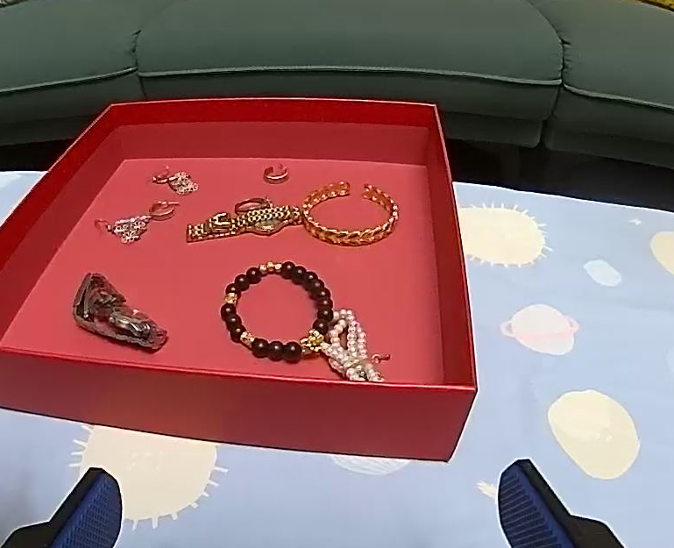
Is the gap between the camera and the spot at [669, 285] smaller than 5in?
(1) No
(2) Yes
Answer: 1
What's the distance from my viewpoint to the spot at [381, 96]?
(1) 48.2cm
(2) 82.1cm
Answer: 2
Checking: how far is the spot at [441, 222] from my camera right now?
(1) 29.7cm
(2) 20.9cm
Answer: 1
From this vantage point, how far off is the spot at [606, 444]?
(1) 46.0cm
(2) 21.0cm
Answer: 2
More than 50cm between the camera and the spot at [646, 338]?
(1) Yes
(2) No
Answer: 2
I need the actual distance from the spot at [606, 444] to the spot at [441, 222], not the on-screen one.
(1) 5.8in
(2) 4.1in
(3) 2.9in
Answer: 1
